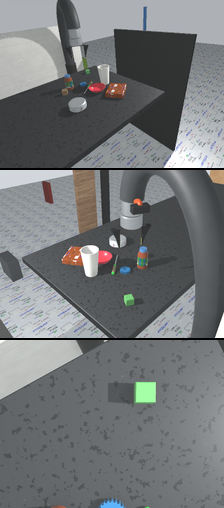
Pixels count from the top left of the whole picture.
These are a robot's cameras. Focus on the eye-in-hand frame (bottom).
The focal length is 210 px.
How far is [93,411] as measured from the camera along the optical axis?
309 millimetres

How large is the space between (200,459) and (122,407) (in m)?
0.140

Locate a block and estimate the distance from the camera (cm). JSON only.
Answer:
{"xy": [144, 393], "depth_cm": 28.0}

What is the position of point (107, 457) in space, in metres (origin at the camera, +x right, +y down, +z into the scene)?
(-0.006, 0.051, 0.310)

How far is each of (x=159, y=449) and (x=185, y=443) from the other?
3.9 centimetres

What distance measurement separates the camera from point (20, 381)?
87.1 cm

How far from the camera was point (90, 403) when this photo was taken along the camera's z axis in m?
0.309

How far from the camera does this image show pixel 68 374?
30.9cm

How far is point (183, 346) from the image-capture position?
304 millimetres

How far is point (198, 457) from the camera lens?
12.10 inches

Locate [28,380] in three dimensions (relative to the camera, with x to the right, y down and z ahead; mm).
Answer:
(-363, -188, 909)

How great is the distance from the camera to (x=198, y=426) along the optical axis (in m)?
0.306

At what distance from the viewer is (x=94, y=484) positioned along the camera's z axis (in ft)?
1.024

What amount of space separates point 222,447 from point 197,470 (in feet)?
0.169

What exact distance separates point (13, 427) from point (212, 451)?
0.986ft
